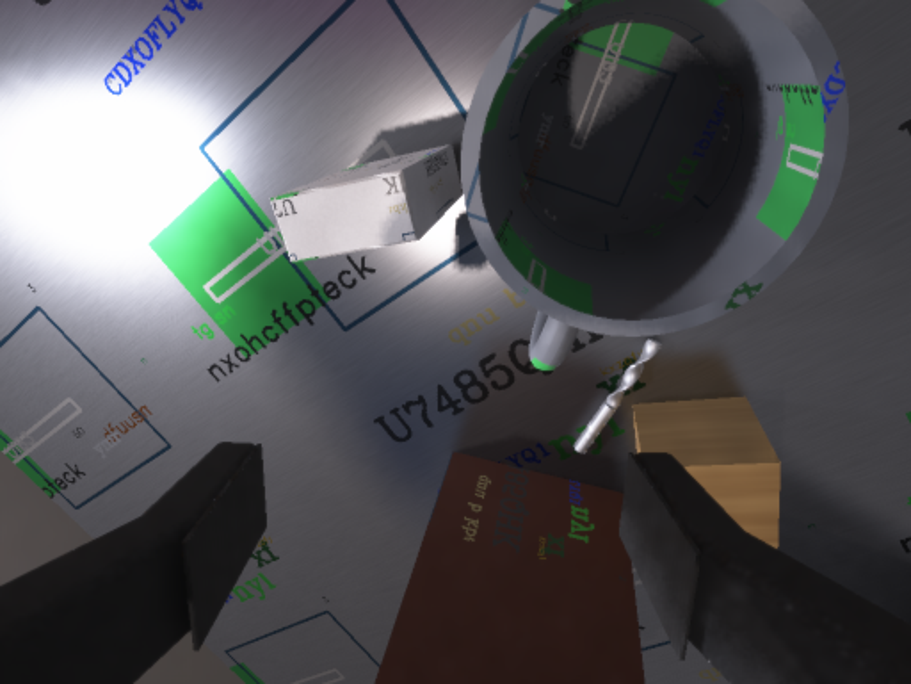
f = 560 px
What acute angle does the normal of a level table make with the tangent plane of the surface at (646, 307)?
0°
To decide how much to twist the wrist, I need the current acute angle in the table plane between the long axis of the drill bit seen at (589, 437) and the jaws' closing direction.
68°
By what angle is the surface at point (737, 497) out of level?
0°
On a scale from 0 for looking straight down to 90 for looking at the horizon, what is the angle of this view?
27°
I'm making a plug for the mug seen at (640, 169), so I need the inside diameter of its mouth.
75 mm
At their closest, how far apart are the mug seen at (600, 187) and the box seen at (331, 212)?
19 mm
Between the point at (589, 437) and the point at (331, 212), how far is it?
155 mm
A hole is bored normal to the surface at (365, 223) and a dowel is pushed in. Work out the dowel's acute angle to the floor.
90°
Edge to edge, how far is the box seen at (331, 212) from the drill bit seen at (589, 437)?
96 mm
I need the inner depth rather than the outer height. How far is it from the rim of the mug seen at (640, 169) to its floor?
84 mm
